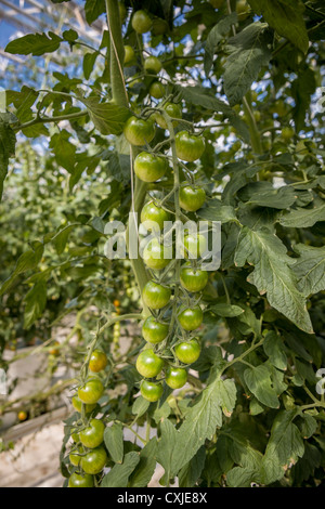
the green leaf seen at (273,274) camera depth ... 42.7 cm
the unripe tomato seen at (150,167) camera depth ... 43.9 cm
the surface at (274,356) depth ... 50.1 cm
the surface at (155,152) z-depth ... 45.2 cm
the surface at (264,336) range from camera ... 52.1 cm
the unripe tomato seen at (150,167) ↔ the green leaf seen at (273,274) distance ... 15.0 cm
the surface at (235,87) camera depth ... 50.8 cm
